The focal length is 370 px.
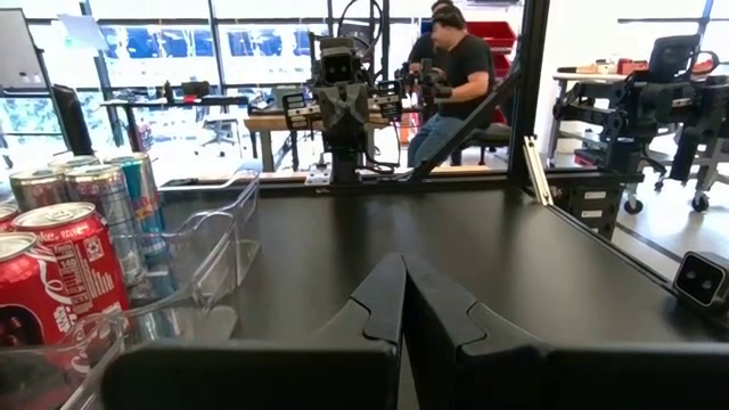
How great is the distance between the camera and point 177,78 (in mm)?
3616

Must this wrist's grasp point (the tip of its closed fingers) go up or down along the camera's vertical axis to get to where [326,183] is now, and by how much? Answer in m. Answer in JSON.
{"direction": "up", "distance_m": 0.075}

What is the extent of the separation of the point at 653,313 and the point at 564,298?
92 millimetres

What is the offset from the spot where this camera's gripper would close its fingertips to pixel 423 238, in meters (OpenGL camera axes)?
(0.080, -0.030, -0.495)

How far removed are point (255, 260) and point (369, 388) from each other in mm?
535

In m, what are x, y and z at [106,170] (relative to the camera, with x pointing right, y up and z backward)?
(-0.306, 0.045, -0.427)

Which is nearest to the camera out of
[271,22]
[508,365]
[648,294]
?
[508,365]

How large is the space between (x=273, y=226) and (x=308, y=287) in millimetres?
210

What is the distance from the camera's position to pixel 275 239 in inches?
23.77

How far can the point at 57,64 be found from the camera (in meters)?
3.502

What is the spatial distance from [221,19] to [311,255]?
3673 mm

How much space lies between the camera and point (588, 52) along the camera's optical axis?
144.23 inches

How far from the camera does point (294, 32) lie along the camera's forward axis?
348.3 cm

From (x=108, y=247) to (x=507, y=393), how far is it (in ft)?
1.365

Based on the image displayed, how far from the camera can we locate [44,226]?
1.063 ft

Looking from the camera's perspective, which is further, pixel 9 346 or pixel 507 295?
pixel 507 295

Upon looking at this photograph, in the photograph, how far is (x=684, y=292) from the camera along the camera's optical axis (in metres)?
0.424

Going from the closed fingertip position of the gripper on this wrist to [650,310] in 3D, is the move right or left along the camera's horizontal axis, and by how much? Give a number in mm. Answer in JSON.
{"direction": "right", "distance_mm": 318}

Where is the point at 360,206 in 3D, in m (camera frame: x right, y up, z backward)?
(-0.015, 0.004, -0.737)

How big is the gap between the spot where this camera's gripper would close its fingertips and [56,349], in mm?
319

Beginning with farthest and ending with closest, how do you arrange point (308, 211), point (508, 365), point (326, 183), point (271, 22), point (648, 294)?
point (271, 22), point (326, 183), point (308, 211), point (648, 294), point (508, 365)

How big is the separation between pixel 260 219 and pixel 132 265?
274 millimetres

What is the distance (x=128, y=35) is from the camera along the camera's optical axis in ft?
11.459

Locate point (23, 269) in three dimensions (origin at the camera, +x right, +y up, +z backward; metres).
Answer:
(-0.274, -0.048, -0.290)

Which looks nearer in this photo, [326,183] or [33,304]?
[33,304]

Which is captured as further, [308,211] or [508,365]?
[308,211]

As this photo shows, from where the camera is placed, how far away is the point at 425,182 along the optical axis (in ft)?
2.770
